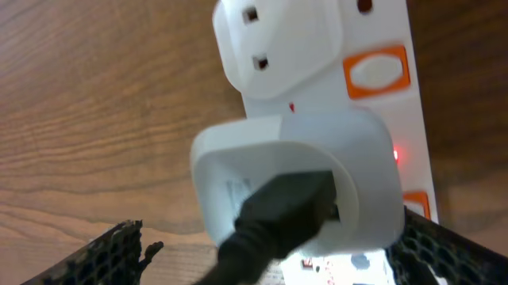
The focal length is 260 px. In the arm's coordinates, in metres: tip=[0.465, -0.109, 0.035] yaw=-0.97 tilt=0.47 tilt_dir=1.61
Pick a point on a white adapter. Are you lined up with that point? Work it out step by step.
White adapter: at (251, 150)
Spot straight below the gripper: (287, 191)
Gap right in the image: about 0.005 m, ignoring height (the point only appears left of the landing spot because of the viewpoint)
Gap up in the image: about 0.035 m
Image right, in the arm's axes = (cos(yaw), sin(yaw)) = (cos(-0.97), sin(-0.97)) = (0.565, -0.825)
Image up, in the arm's axes = (-sin(yaw), cos(yaw)) = (0.825, 0.565)
Move = gap right * image right + gap up * image up = 0.005 * (0.565, -0.825) + 0.035 * (0.825, 0.565) = (0.032, 0.016) m
Goal = tip + move = (0.465, -0.109) + (0.032, 0.016) = (0.497, -0.093) m
Distance to move = sqrt(0.032^2 + 0.016^2) = 0.036 m
Lined up (within 0.02 m)? 0.036 >= 0.02, so no
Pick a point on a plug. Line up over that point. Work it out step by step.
Plug: at (279, 36)
Spot straight below the gripper: (287, 191)
Gap right in the image: about 0.004 m
Gap up in the image: about 0.073 m
Image right, in the arm's axes = (cos(yaw), sin(yaw)) = (cos(-0.97), sin(-0.97)) = (0.565, -0.825)
Image up, in the arm's axes = (-sin(yaw), cos(yaw)) = (0.825, 0.565)
Move = gap right * image right + gap up * image up = 0.004 * (0.565, -0.825) + 0.073 * (0.825, 0.565) = (0.062, 0.038) m
Goal = tip + move = (0.465, -0.109) + (0.062, 0.038) = (0.527, -0.071) m
Distance to move = sqrt(0.062^2 + 0.038^2) = 0.073 m
Lined up already (within 0.02 m)? 0.073 >= 0.02, so no
